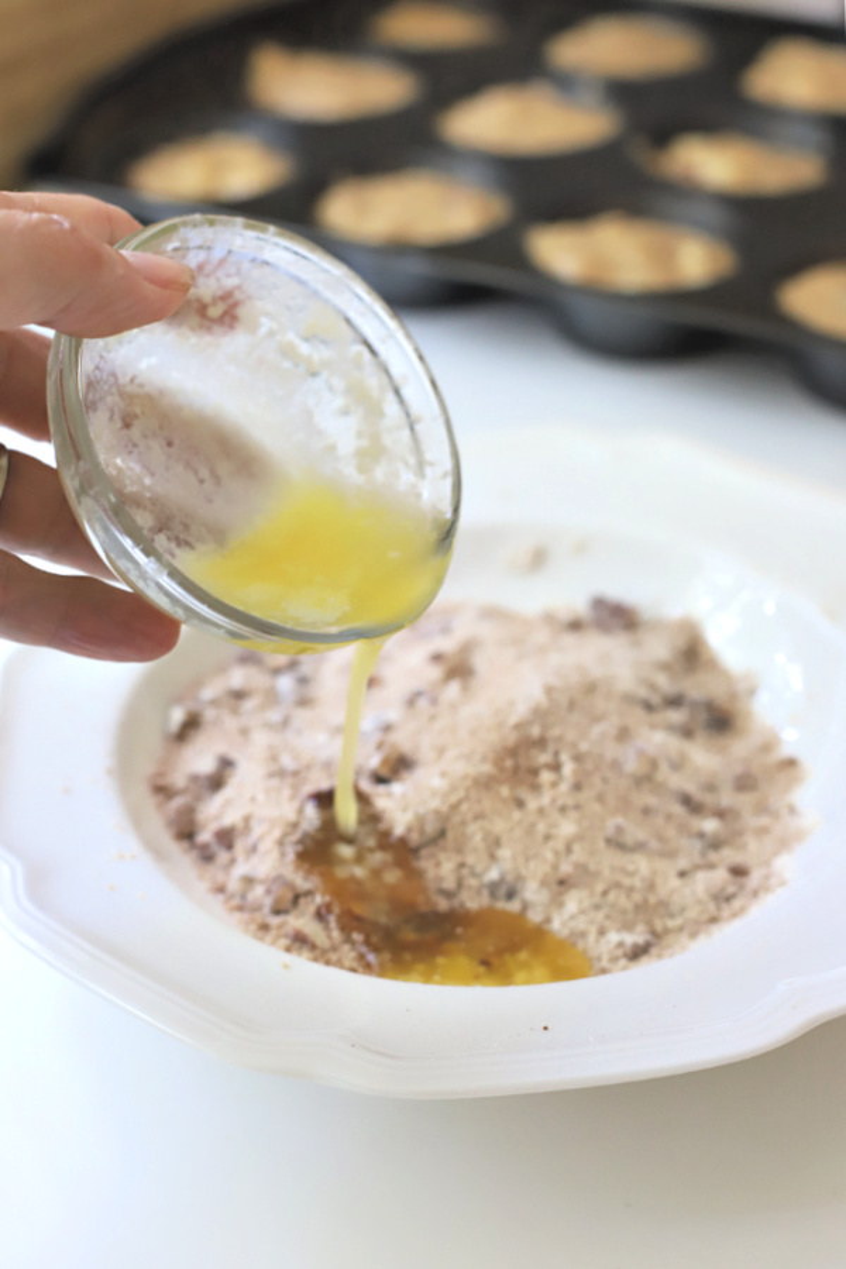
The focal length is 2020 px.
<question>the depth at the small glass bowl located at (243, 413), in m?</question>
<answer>~0.39 m</answer>
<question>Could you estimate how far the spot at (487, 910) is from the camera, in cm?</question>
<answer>~37 cm</answer>
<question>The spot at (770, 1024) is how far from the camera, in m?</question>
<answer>~0.33 m</answer>
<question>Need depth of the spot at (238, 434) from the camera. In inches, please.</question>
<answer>~15 in</answer>
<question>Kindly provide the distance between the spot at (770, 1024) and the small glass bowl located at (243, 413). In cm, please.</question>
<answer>~15 cm</answer>
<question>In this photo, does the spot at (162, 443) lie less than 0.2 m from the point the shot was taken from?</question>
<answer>no</answer>
